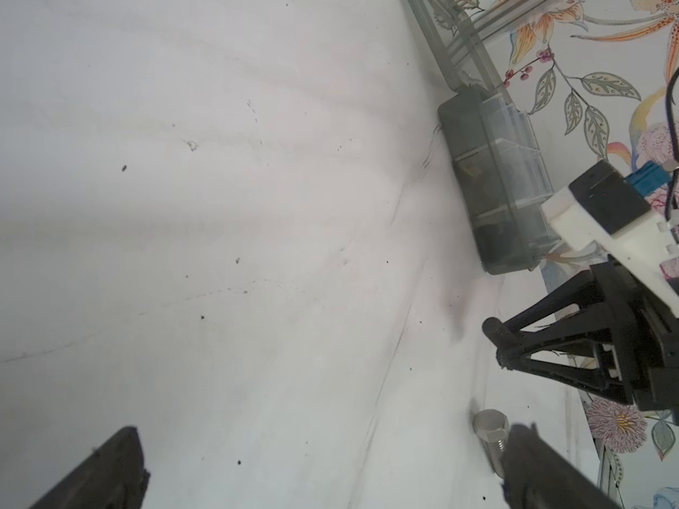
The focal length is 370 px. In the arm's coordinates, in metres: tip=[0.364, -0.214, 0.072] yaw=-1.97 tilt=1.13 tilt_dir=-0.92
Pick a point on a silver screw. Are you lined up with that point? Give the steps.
Silver screw: pixel (489, 420)
Where the gripper would land if it went straight down: (193, 444)
Offset right in the image ≈ 0.247 m
Offset up in the image ≈ 0.007 m
Image right, in the arm's axes = (cos(yaw), sin(yaw)) = (cos(-1.97), sin(-1.97)) = (-0.389, -0.921)
Image up, in the arm's axes = (-sin(yaw), cos(yaw)) = (0.921, -0.389)
Move = offset right × image right + offset up × image up = 0.247 × (-0.389, -0.921) + 0.007 × (0.921, -0.389) = (-0.090, -0.230) m
Target = tip + move = (0.364, -0.214) + (-0.090, -0.230) = (0.274, -0.444) m
Length of the move = √((-0.090)² + (-0.230)²) = 0.247 m
Lined up (within 0.02 m)? 0.247 ≥ 0.02, so no
